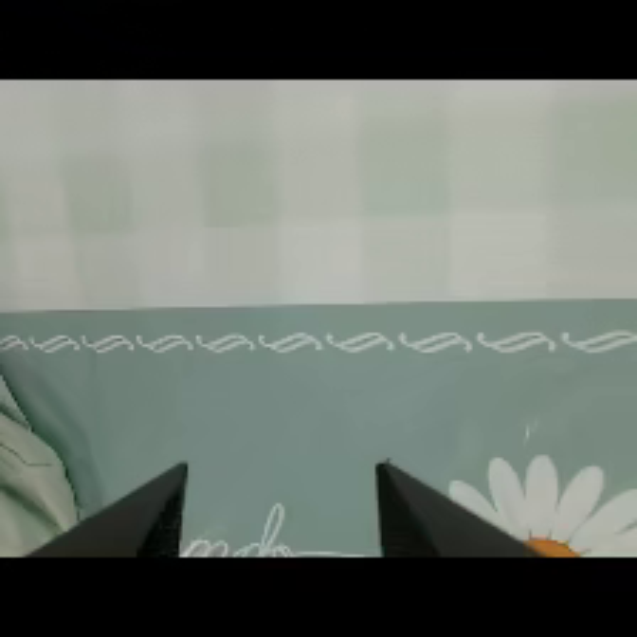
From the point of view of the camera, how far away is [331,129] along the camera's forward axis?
0.30 m

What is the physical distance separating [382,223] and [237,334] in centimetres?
9.2

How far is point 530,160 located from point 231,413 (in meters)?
0.19

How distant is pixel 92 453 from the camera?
377 mm

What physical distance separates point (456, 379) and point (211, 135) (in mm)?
165

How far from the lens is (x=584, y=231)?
0.900 ft

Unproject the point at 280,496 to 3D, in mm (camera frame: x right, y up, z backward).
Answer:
(2, -75, -345)

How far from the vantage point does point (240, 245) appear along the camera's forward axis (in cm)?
32.3

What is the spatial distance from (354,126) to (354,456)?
0.518 ft

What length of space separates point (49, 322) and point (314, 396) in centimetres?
15.8

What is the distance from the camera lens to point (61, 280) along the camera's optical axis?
36.0 cm

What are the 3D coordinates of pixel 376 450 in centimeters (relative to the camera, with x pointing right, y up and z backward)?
(5.0, -4.8, -32.4)

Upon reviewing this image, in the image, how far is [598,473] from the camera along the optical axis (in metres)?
0.30

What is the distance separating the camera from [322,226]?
308 mm

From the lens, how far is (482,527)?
146 millimetres

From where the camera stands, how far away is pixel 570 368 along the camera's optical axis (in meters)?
0.29

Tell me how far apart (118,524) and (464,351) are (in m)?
0.20

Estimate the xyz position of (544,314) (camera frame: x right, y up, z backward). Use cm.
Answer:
(11.8, 1.7, -28.6)
